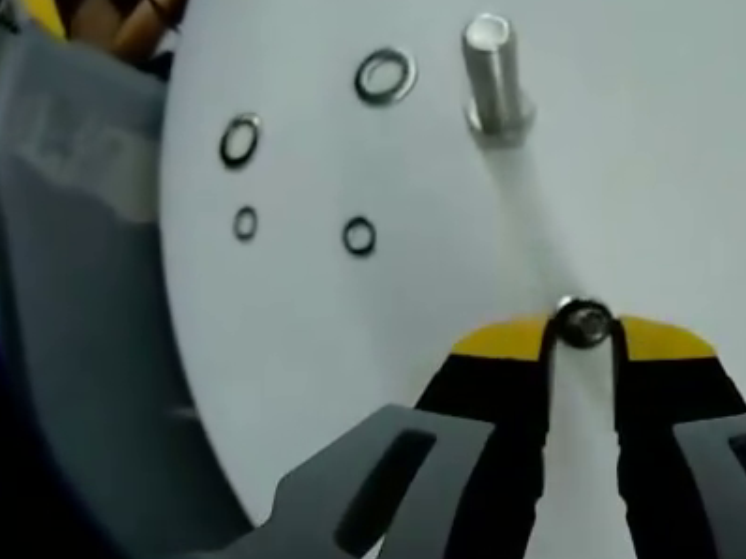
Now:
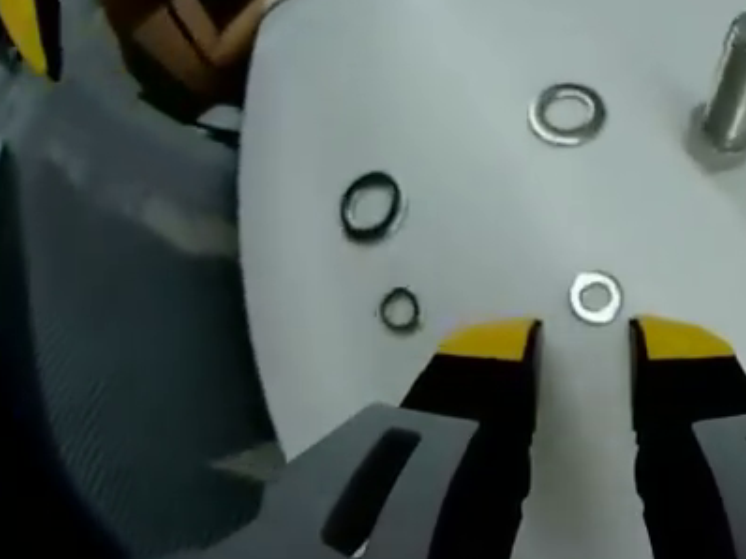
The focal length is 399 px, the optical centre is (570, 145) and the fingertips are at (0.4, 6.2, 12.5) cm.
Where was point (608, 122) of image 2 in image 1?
[414, 89]
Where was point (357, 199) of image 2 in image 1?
[232, 137]
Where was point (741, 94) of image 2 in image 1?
[487, 90]
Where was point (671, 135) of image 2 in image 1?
[461, 111]
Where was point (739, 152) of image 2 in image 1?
[496, 136]
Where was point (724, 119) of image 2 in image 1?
[478, 103]
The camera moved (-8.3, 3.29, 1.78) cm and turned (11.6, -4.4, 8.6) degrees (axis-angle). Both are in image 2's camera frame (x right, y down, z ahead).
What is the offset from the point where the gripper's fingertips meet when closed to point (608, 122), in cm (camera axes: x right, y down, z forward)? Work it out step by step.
Same point in image 1: (414, 89)
Lens distortion: small
With the camera's turn undone = (414, 89) rotated by (-11.6, 4.4, -8.6) degrees = (448, 191)
Parallax in x = 448 - 608 = -160 px
Pixels from centre = 448 - 570 = -122 px
Depth = (focal length * move right - pixels from centre * move ahead) / parallax = (399 * (-8.3) - (-122) * 1.78) / (-160) = (-3311.7 - (-217.16)) / (-160) = -3094.54 / (-160) = 19.3 cm
Right of the camera = (x - centre x) * depth / focal length = (608 - 570) * 19.3 / 399 = 1.8 cm
Down from the camera = (y - centre y) * depth / focal length = (122 - 145) * 19.3 / 399 = -1.1 cm
Offset = (right, down, depth) - fingertips = (1.8, -1.1, 19.3) - (0.4, 6.2, 12.5) = (1.4, -7.3, 6.8) cm
If I closed now, would that point be between the fingertips? no
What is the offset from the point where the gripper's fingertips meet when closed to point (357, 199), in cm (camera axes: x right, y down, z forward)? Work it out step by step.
Same point in image 1: (232, 137)
Lens distortion: too large to triangulate
Estimated depth ~ 16.5 cm
Right of the camera ~ -9.9 cm
Down from the camera ~ 2.5 cm
Offset = (right, down, depth) - fingertips = (-9.9, 2.5, 16.5) - (0.4, 6.2, 12.5) = (-10.3, -3.7, 4.0) cm
If I closed now, would that point be between the fingertips? no
